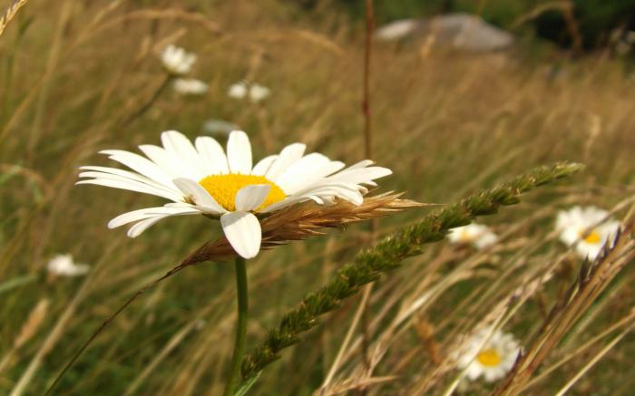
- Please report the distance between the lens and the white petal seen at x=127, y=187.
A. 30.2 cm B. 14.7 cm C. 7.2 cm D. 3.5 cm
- B
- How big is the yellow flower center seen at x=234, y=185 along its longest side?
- 1.5 cm.
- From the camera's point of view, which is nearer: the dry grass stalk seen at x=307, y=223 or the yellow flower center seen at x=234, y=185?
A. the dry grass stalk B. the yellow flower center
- A
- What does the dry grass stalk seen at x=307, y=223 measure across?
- 0.5 cm.
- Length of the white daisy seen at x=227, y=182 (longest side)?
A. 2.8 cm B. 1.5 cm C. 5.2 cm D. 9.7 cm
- C
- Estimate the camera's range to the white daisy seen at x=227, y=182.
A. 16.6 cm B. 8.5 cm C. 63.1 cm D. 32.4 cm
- A
